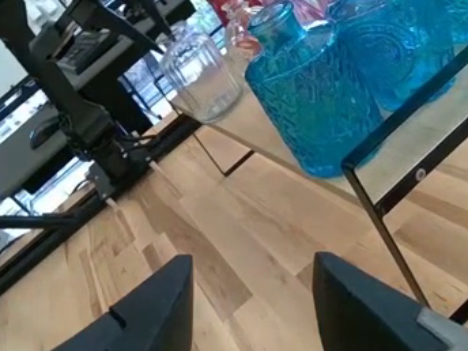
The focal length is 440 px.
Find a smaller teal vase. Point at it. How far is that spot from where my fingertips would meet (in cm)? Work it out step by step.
Where the fingertips would meet: pixel (256, 272), depth ≈ 10.9 cm
Smaller teal vase: pixel (308, 87), depth ≈ 25.5 cm
Ahead = object depth - fingertip depth = 25.5 - 10.9 = 14.6 cm
Right of the fingertips ≈ 4.4 cm
Down from the fingertips ≈ -8.1 cm
Distance = √(ahead² + right² + down²) = √(14.6² + 4.4² + (-8.1)²) = 17.3 cm
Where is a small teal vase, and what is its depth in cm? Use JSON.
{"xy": [389, 18], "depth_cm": 24.7}
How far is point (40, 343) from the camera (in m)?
0.637
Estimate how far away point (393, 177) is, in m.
0.261
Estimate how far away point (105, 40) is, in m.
1.201
